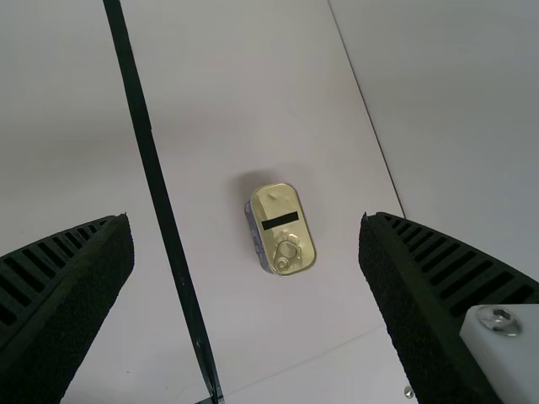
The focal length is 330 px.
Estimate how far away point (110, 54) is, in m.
0.395
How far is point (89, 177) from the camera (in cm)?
36.0
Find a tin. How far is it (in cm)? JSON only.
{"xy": [285, 227], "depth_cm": 36.5}
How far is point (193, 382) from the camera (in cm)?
34.7
